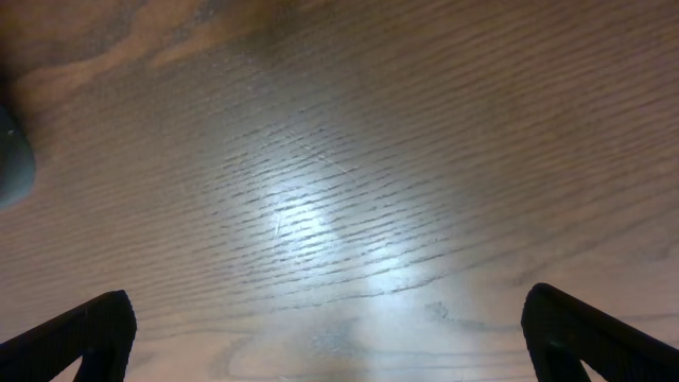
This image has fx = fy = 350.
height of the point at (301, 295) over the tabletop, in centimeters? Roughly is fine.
0cm
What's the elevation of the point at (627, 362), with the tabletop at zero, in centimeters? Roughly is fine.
12cm
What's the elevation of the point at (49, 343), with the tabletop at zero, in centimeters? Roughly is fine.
12cm
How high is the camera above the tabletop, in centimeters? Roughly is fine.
17cm
